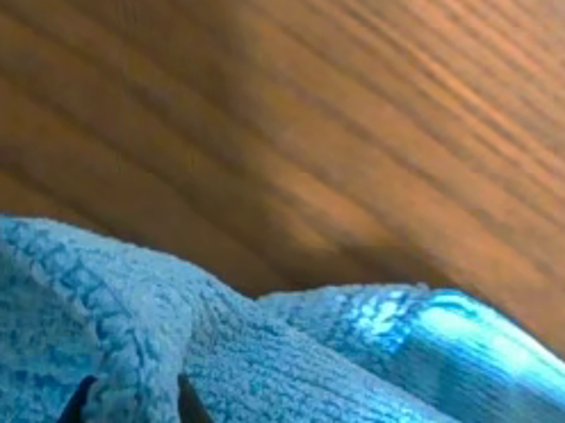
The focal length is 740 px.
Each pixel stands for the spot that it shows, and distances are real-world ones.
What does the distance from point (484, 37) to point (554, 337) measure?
0.09 metres

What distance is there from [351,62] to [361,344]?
0.07 m

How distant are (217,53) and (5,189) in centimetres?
5.6

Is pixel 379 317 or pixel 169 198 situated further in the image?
pixel 379 317

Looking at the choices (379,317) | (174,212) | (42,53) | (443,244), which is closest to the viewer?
(42,53)

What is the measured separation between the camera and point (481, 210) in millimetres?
218

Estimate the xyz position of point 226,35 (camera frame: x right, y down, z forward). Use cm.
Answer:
(-1.2, -3.9, 16.0)

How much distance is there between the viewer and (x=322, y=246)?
17.9cm

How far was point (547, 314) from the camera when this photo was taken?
9.36 inches

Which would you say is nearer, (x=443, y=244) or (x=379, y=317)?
(x=379, y=317)

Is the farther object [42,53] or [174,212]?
[174,212]

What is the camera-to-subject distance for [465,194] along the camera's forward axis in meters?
0.21

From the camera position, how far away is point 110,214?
142mm

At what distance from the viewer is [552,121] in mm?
240

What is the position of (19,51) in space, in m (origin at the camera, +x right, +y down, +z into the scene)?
(-0.048, -0.030, 0.129)

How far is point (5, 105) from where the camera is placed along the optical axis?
0.13 m

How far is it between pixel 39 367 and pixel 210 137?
0.232 feet

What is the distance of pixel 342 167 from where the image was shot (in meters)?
0.18

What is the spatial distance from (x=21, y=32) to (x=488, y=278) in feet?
0.48

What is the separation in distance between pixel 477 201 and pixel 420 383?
0.175ft

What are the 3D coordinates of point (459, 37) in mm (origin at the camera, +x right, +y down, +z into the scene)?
(46, -48, 211)

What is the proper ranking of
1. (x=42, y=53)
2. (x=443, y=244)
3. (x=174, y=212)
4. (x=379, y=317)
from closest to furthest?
(x=42, y=53)
(x=174, y=212)
(x=379, y=317)
(x=443, y=244)

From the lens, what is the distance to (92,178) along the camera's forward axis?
14.0cm
